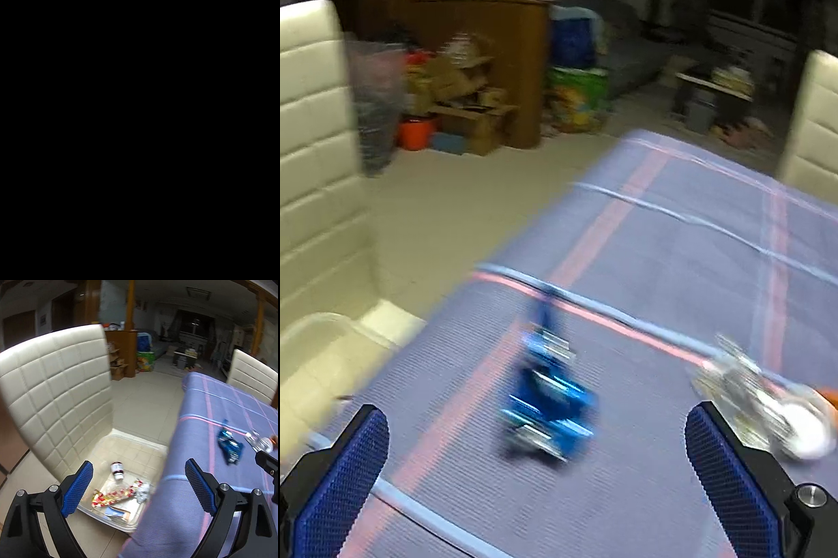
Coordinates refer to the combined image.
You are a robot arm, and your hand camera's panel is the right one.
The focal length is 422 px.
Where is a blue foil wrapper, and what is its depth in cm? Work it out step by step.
Location: (548, 403)
Opposite edges: (517, 366), (589, 389)
Span in pixels = √((589 − 517)² + (389 − 366)²) = 76 px
True span ≈ 3.9 cm
Depth = focal length × true span / span in pixels = 422 × 3.9 / 76 = 21.7 cm
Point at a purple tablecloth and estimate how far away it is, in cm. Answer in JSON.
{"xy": [674, 288], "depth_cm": 30.8}
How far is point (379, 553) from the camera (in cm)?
15.7
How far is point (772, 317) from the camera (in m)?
0.293
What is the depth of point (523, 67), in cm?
199.7
